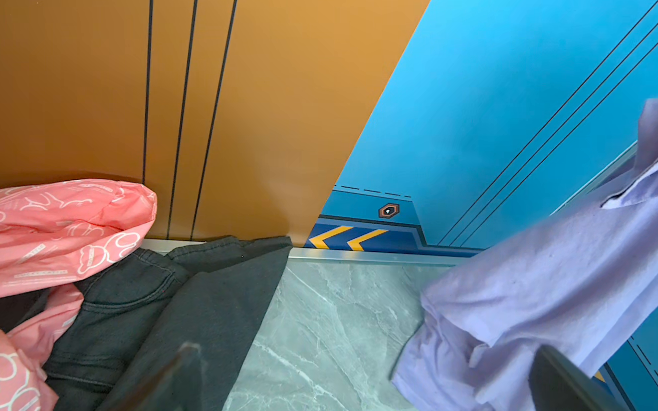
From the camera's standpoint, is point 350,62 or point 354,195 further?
point 354,195

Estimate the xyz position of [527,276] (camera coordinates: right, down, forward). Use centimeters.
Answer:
(26.6, 8.8, 42.6)

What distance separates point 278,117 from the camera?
0.459 metres

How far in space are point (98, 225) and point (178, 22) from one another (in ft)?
0.870

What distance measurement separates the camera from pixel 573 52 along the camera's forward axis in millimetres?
439

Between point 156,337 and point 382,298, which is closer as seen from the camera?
point 156,337

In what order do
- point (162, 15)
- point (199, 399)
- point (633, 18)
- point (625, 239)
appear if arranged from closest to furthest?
point (199, 399), point (162, 15), point (625, 239), point (633, 18)

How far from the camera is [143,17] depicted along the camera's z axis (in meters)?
0.351

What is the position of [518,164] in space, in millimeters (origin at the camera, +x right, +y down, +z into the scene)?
(375, -76, 614)

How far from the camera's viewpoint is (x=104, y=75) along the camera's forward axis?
39.4 cm

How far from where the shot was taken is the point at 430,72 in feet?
1.427

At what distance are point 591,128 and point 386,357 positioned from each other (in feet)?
1.788

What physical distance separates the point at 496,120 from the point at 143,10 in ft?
1.631

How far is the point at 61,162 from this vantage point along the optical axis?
1.558 feet

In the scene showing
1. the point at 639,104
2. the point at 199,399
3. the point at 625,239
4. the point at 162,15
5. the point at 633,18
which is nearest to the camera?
the point at 199,399

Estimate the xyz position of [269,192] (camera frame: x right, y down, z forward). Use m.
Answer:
(-0.092, -0.023, 0.568)

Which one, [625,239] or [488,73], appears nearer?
[625,239]

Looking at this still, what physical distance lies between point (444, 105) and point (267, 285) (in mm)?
393

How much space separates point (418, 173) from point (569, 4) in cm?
32.1

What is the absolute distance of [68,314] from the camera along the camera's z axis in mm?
425

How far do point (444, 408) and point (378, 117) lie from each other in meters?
0.467

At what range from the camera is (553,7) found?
0.385 metres

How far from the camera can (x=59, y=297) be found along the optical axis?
43.6 centimetres
